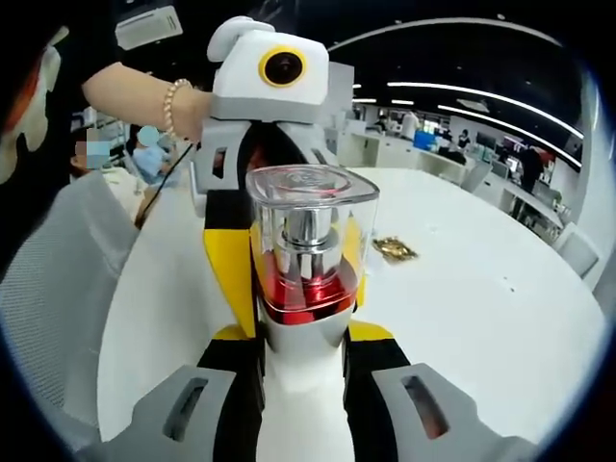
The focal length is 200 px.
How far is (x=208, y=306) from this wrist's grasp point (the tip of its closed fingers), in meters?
0.15

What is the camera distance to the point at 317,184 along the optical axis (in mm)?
66

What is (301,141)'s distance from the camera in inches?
5.07

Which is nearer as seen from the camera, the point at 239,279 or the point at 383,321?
the point at 239,279

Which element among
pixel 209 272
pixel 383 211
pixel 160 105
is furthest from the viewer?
pixel 383 211

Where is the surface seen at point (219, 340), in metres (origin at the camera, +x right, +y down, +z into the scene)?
(-0.040, 0.050, 0.080)

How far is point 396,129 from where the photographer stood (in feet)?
14.45

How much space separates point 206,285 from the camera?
236 millimetres

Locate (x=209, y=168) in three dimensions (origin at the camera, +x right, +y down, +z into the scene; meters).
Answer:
(-0.058, -0.039, 0.110)

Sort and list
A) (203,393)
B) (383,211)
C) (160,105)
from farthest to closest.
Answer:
(383,211), (160,105), (203,393)

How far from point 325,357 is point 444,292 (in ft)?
0.78

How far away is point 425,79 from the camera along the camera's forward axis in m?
3.32

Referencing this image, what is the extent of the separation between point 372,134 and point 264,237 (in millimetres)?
3911

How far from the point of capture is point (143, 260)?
0.26 m

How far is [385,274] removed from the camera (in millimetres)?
265

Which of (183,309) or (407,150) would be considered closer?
(183,309)

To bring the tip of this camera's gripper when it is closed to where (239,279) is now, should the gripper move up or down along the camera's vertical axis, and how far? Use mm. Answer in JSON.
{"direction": "up", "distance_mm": 32}

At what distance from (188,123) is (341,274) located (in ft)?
0.62

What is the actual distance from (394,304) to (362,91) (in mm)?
6090

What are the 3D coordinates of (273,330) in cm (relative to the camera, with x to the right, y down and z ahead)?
(-1.3, 4.1, 7.7)

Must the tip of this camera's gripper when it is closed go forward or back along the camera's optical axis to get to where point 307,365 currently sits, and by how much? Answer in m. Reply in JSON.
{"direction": "back", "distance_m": 0.043}

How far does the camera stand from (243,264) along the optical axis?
0.10 metres

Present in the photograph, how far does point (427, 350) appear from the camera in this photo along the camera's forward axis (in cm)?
15.9

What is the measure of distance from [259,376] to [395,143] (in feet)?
9.76

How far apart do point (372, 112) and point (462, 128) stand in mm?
2638

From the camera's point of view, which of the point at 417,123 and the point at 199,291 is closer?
the point at 199,291

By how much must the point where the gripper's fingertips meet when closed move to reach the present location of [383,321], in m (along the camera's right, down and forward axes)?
(0.076, 0.044, 0.071)
